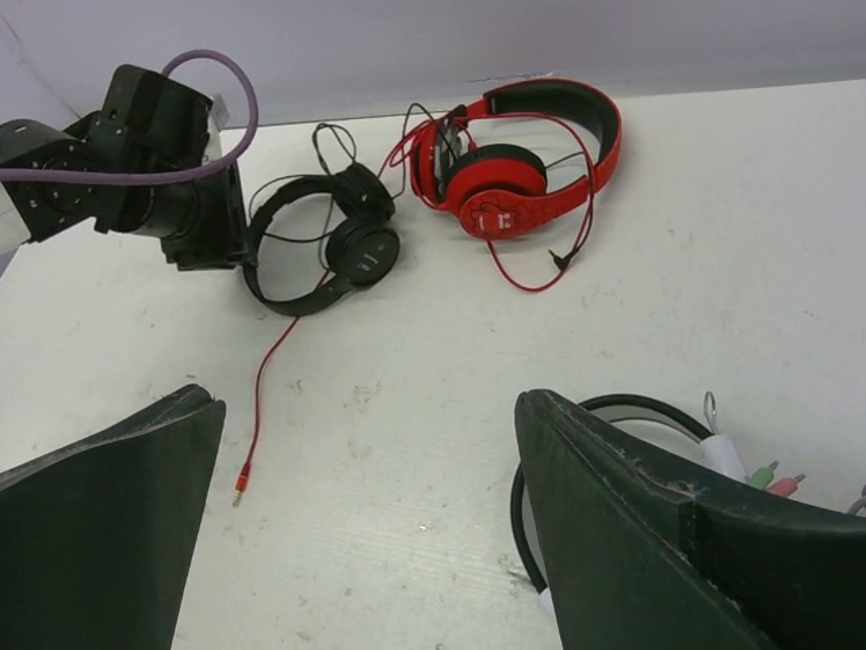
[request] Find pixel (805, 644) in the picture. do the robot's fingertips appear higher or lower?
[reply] higher
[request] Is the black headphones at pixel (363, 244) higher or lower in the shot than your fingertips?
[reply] higher
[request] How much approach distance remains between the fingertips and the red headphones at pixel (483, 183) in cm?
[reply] 32.6
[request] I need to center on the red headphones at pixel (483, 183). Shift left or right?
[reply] right
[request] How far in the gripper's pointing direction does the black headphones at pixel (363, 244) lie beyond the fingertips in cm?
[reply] 31.8
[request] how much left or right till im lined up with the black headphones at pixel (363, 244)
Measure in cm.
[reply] left by 0.9
